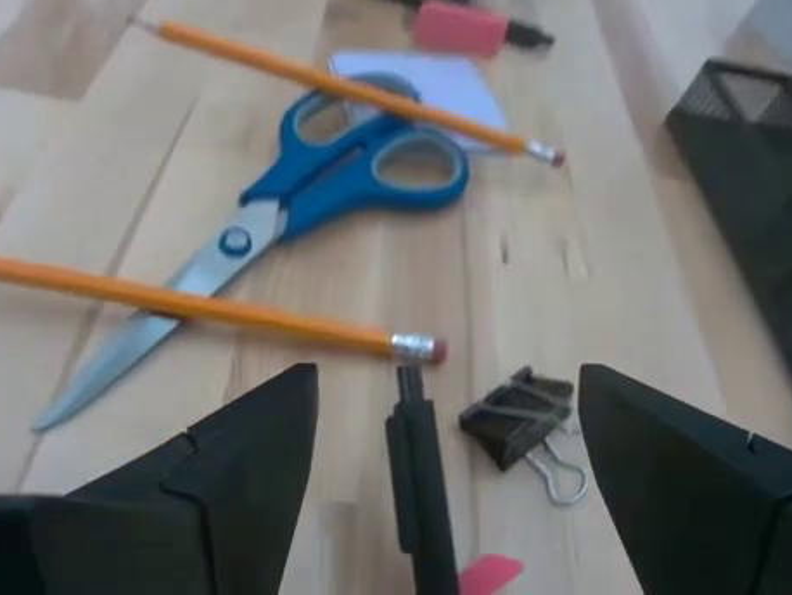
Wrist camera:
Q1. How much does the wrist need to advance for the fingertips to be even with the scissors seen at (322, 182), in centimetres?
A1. About 12.0 centimetres.

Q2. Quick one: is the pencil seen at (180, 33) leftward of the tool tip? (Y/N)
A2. Y.

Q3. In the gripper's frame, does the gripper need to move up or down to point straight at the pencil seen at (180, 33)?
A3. Up.

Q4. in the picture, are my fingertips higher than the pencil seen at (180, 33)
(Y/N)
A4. N.

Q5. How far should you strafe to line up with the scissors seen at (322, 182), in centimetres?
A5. 3.9 centimetres left.

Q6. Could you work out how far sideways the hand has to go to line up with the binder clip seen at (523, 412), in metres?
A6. 0.028 metres right.

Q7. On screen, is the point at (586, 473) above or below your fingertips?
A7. Below.

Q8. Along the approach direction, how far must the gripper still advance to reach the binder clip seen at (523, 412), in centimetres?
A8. About 5.2 centimetres.

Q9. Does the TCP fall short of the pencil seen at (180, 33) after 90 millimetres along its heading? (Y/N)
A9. Y.

